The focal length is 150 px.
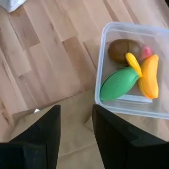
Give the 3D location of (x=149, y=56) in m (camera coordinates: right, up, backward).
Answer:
(0.138, 0.061, -0.348)

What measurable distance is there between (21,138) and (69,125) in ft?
0.924

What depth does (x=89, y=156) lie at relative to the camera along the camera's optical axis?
33.9 cm

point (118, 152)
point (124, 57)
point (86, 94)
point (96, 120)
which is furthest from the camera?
point (86, 94)

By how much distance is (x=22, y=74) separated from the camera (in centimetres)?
33.2

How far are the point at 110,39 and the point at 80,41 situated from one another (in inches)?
2.78

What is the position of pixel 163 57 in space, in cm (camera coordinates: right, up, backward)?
(18.5, 6.4, -38.9)

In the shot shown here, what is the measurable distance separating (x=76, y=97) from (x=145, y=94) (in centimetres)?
14.8

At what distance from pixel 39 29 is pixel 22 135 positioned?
1.090 feet

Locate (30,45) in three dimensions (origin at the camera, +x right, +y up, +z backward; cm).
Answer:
(-12.5, 9.1, -34.0)

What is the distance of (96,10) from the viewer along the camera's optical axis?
0.375 metres

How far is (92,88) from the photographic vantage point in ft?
1.163

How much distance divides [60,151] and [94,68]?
0.200 meters

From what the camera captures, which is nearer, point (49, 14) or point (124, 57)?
point (124, 57)

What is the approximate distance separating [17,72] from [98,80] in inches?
7.22

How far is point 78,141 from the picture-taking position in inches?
13.21

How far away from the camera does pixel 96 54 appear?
0.365 metres

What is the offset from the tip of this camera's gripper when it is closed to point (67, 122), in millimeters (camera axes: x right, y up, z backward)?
(-33, -65, -222)

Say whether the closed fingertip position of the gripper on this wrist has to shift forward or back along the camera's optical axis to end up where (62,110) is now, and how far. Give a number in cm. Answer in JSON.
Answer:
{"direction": "forward", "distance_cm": 22.0}

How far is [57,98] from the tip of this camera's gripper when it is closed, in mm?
238

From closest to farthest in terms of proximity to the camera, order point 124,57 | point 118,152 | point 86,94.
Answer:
point 118,152 → point 124,57 → point 86,94

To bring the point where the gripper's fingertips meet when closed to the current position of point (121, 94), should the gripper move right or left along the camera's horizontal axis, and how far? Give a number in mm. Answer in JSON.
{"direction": "right", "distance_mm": 78}

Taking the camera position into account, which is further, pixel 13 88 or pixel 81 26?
pixel 81 26

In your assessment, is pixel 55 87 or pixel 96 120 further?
pixel 55 87

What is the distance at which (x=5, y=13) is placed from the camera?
33.6cm

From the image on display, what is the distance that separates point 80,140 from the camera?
13.27 inches

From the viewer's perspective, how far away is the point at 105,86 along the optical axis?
319 millimetres
